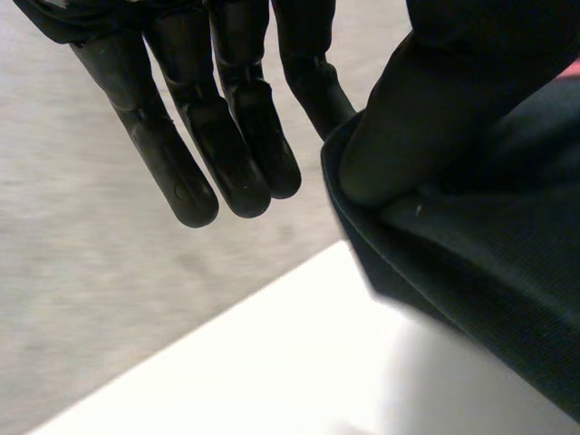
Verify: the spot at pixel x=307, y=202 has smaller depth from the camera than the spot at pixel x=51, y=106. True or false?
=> False
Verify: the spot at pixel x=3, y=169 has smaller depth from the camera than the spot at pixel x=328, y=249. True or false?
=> True
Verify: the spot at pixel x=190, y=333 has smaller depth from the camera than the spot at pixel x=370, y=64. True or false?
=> True
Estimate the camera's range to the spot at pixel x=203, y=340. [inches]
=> 19.4 in
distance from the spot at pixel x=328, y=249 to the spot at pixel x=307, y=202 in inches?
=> 4.4 in
